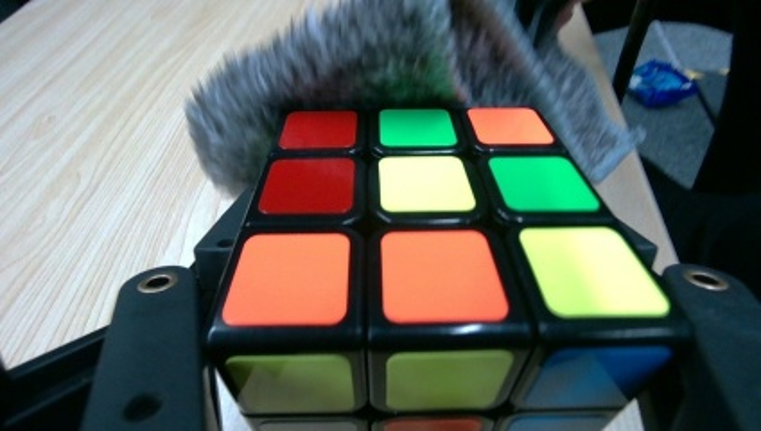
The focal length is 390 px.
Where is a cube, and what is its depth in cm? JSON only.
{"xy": [431, 234], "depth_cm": 7.2}
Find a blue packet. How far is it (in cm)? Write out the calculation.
Location: (661, 81)
Endpoints: (634, 96), (683, 72)
Span in pixels = sqrt((683 - 634)^2 + (96 - 72)^2) = 55 px
Real span ≈ 16.1 cm
Depth = focal length * real span / span in pixels = 390 * 16.1 / 55 = 114.2 cm
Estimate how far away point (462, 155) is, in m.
0.091
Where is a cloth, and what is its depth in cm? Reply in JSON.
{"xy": [359, 61], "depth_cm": 10.1}
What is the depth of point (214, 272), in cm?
8.0
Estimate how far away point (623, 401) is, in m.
0.070
